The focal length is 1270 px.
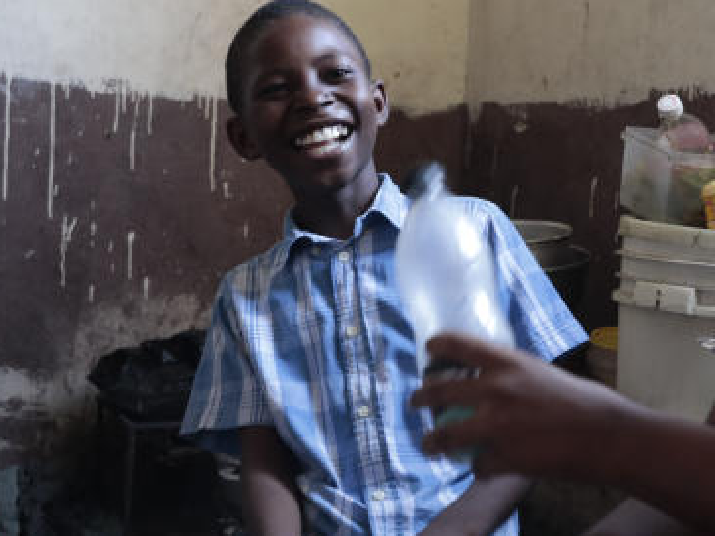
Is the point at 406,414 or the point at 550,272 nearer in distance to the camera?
the point at 406,414

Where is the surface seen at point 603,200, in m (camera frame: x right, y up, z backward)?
(0.63, 0.17, -3.27)

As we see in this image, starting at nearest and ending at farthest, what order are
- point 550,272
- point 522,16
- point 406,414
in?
1. point 406,414
2. point 550,272
3. point 522,16

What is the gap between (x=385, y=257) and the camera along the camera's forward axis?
1701 mm

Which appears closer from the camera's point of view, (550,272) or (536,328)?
(536,328)

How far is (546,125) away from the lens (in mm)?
3568

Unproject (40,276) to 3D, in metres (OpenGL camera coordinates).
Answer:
(-0.87, -0.02, -3.50)

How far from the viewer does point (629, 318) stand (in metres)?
2.12

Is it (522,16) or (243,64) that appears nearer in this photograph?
(243,64)

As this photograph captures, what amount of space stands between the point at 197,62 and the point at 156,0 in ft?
0.66

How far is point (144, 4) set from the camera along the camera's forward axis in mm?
3585

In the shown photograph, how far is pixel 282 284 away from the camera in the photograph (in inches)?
67.0

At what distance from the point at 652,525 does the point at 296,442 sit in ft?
2.24

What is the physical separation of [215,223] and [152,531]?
90 cm

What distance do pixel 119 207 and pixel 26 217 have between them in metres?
0.26

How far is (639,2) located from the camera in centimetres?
318

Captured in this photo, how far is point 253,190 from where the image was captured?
3734 millimetres

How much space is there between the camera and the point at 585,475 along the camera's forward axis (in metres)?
0.80

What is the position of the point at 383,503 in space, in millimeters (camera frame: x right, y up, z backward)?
(31, -286, -1542)

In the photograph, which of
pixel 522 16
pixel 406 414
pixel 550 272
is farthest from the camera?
pixel 522 16

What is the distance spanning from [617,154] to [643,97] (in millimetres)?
170

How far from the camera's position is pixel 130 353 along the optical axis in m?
3.34

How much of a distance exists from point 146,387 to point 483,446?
2.45 meters
